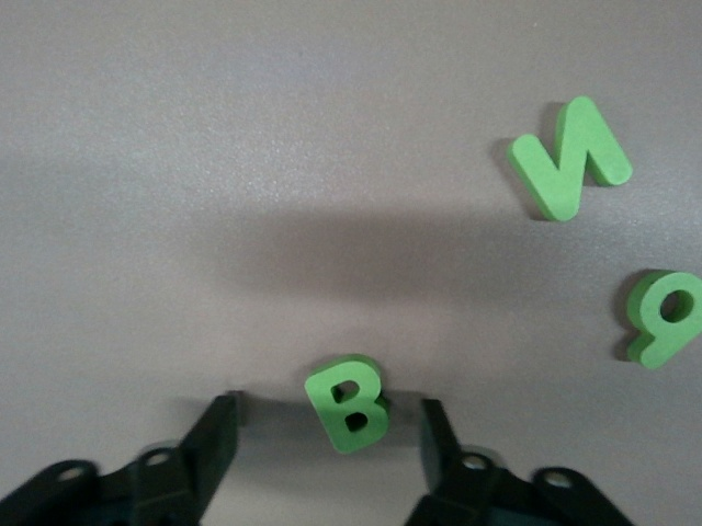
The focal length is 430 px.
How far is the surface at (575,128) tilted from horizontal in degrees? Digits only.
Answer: 1
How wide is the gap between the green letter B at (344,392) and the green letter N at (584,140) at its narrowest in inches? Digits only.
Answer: 3
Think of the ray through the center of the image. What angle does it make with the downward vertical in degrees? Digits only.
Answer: 7
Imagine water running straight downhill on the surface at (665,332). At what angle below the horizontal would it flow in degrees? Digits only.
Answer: 1
